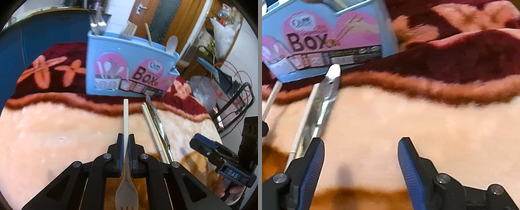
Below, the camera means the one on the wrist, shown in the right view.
Q: Which is closer to the camera if you compare pixel <434, 59> and pixel <450, 110>?
1) pixel <434, 59> 2) pixel <450, 110>
A: 2
Q: Ranking pixel <397, 77> and pixel <516, 127> by distance from the camera, which comes out farther?
1) pixel <397, 77> 2) pixel <516, 127>
A: 1
Q: Could you work out the distance between pixel <397, 83> and pixel <393, 193>?
1) 1.9 cm 2) 5.7 cm 3) 9.9 cm 4) 3.2 cm
A: 3
Q: So how far away from us is pixel <393, 193> in this picture?
1) 34.7 cm 2) 11.6 cm 3) 20.1 cm
A: 2
Q: How far away does pixel <397, 83> sit from the point where this was shot?
1) 36.2 cm 2) 17.8 cm
A: 2
Q: How far from the camera would you say pixel <342, 56> is?
1) 21.3 cm 2) 39.2 cm 3) 132.6 cm 4) 72.1 cm
A: 1
Q: Quick check: how far is pixel <397, 77> from pixel <516, 127>?
1) 24.4 cm 2) 11.7 cm
A: 2
